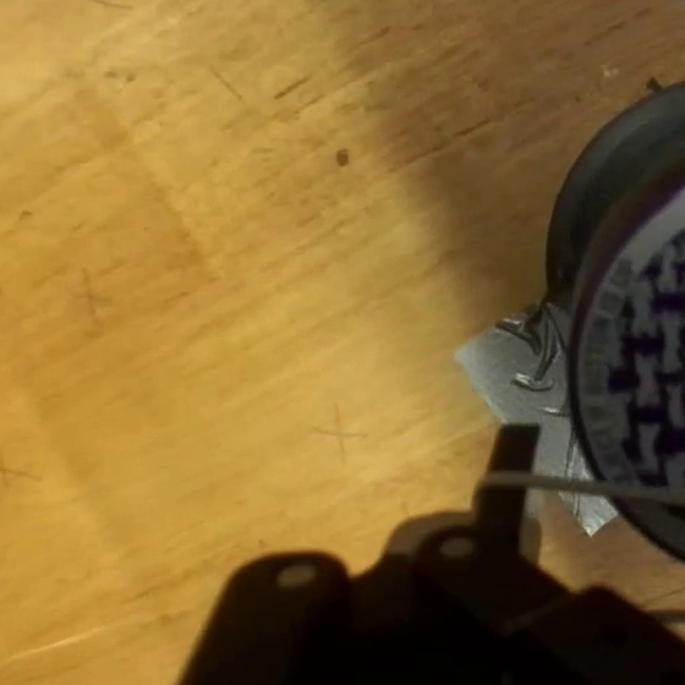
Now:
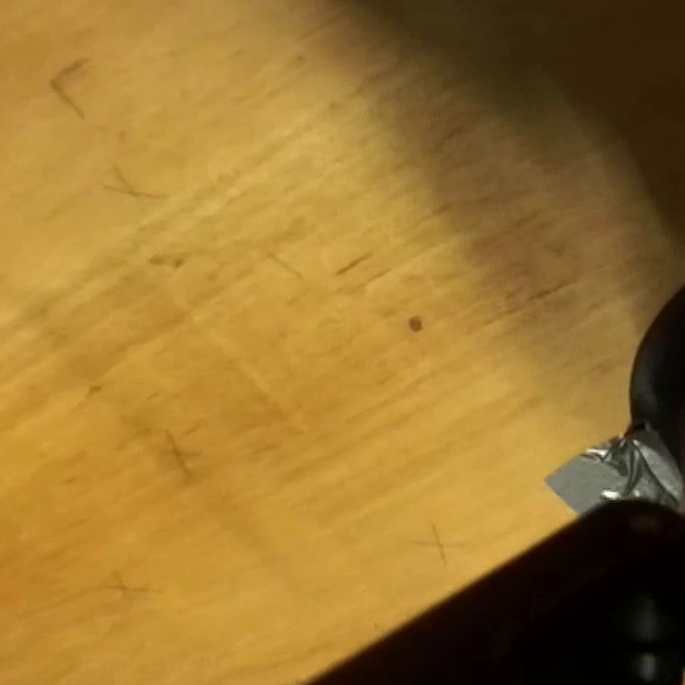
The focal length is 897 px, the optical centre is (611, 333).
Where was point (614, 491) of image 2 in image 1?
[527, 374]
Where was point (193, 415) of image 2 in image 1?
[115, 252]
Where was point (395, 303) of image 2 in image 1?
[325, 133]
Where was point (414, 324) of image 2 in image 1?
[340, 158]
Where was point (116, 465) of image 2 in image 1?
[28, 308]
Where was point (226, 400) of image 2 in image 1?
[149, 236]
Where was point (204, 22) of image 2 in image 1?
out of view
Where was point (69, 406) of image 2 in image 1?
out of view
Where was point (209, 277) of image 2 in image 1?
[156, 93]
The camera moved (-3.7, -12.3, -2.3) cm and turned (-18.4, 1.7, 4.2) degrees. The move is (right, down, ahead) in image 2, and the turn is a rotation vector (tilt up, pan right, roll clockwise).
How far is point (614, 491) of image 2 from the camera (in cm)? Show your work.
Same point in image 1: (527, 374)
Lens distortion: small
With the camera's turn undone = (527, 374) rotated by (18.4, -1.7, -4.2) degrees = (489, 87)
Parallax in y = 87 − 491 = -404 px
Pixels from centre = 87 − 333 = -246 px
Depth = (focal length × move down − pixels from centre × move ahead) ÷ parallax = (897 × (-12.3) − (-246) × (-2.3)) ÷ (-404) = (-11033.1 − 565.8) ÷ (-404) = -11598.9 ÷ (-404) = 28.7 cm
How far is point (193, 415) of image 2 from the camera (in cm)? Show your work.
Same point in image 1: (115, 252)
Lens distortion: small
With the camera's turn undone = (115, 252) rotated by (18.4, -1.7, -4.2) degrees = (22, -19)
Parallax in y = -19 − 415 = -434 px
Pixels from centre = -19 − 333 = -352 px
Depth = (focal length × move down − pixels from centre × move ahead) ÷ parallax = (897 × (-12.3) − (-352) × (-2.3)) ÷ (-434) = (-11033.1 − 809.6) ÷ (-434) = -11842.7 ÷ (-434) = 27.3 cm
